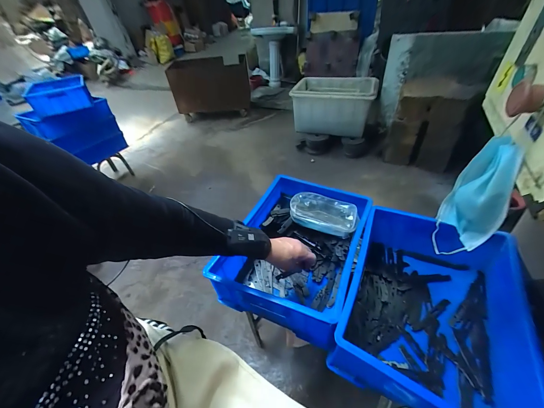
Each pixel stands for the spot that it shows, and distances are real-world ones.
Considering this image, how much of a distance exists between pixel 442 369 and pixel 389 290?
0.175 metres

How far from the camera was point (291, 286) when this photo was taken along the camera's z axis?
63.1 centimetres

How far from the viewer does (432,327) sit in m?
0.533

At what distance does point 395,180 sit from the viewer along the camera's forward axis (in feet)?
6.471

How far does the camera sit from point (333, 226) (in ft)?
2.233

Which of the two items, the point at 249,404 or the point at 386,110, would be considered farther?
the point at 386,110

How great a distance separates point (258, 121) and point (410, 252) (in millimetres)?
2420

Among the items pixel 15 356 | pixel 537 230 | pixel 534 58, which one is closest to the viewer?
pixel 15 356

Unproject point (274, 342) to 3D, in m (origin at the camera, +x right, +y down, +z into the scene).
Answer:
(0.010, 0.653, 1.127)

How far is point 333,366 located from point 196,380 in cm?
28.3

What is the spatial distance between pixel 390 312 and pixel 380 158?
1.746 m

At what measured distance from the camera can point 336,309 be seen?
45.3 centimetres

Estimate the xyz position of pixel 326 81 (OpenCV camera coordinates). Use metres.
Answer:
(0.490, -1.105, 2.147)

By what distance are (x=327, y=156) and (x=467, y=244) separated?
1.877m

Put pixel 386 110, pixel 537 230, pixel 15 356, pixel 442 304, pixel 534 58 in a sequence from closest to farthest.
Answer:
pixel 15 356, pixel 534 58, pixel 537 230, pixel 442 304, pixel 386 110

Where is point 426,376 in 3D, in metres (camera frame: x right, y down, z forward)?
(0.302, 0.337, 0.467)

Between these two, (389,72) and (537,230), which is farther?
(389,72)

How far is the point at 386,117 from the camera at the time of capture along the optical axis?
7.345 ft

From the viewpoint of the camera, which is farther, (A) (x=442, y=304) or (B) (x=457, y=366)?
(A) (x=442, y=304)

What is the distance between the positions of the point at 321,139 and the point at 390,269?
1672 millimetres

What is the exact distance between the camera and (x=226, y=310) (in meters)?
1.228

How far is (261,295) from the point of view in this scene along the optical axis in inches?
19.03

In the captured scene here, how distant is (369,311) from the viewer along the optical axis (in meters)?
0.563
